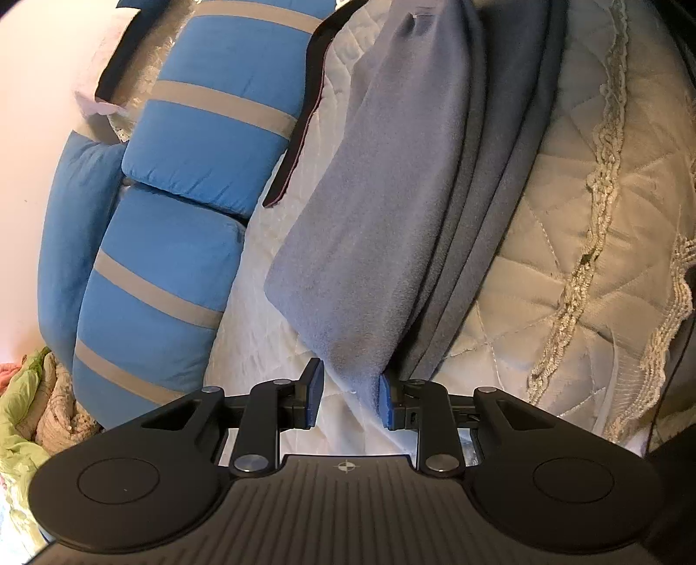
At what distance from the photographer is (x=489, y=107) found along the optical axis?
0.133m

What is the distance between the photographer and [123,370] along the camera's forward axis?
56.2 centimetres

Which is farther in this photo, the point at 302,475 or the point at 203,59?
the point at 203,59

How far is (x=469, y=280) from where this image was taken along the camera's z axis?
0.467 feet

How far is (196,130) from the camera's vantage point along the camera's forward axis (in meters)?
0.503

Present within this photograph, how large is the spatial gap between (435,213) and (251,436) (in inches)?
4.56

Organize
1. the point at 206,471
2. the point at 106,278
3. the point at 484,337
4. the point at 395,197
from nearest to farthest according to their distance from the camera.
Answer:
the point at 206,471 → the point at 484,337 → the point at 395,197 → the point at 106,278

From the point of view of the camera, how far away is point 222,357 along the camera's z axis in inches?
21.93

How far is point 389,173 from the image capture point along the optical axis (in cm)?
16.7

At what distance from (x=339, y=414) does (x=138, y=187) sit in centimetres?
64.2

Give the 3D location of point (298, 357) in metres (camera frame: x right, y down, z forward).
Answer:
(-0.040, 0.057, 0.278)

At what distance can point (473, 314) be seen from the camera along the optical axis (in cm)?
14.4

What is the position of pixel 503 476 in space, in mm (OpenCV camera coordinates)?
(32, 37, 52)

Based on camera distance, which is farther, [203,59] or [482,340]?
[203,59]

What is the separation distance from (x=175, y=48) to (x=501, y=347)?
750 millimetres

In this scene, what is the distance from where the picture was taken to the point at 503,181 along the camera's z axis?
134 millimetres

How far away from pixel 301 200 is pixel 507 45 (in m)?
0.327

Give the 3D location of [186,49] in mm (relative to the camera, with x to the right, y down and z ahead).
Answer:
(-315, -486, 451)

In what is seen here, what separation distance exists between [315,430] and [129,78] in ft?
2.708

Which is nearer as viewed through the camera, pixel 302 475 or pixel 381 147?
pixel 302 475

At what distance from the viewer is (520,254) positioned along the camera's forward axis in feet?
0.431

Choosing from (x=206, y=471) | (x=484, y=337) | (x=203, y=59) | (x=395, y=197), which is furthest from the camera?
(x=203, y=59)

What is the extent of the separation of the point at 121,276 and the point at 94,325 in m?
0.138
